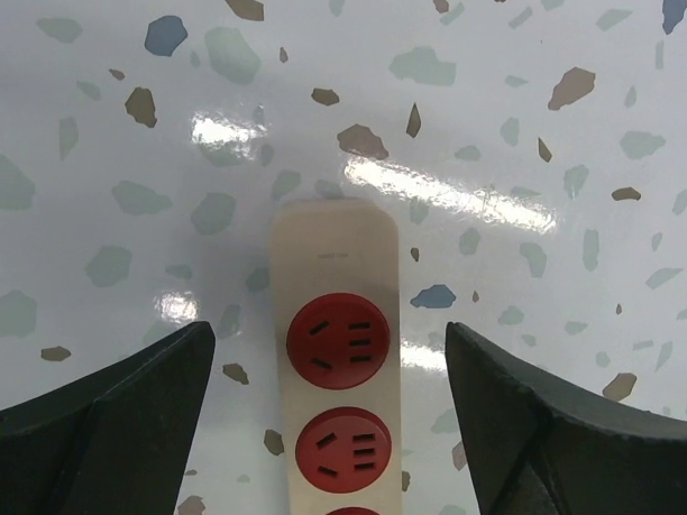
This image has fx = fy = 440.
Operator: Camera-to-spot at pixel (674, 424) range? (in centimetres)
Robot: 6.8 centimeters
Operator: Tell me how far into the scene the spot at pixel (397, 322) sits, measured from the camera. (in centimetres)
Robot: 16.0 centimeters
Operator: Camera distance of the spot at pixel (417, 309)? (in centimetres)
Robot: 19.0 centimeters
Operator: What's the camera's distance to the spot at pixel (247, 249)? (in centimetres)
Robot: 17.6 centimeters
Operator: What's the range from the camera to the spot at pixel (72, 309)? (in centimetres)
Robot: 17.4 centimeters
